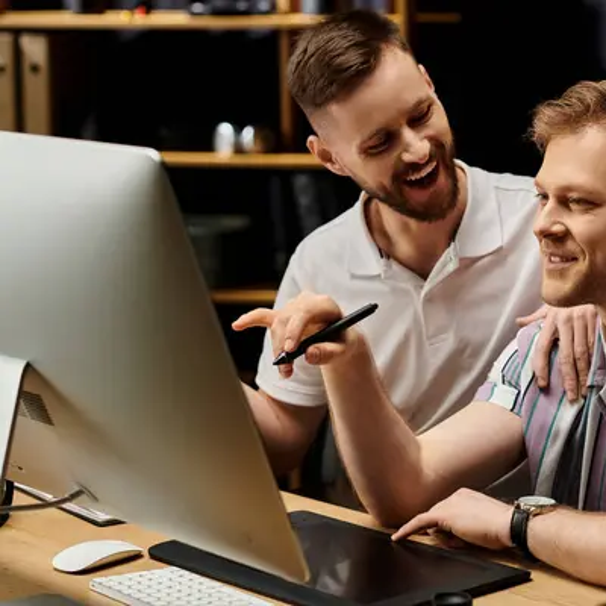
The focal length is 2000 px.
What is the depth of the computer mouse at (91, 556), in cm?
208.2
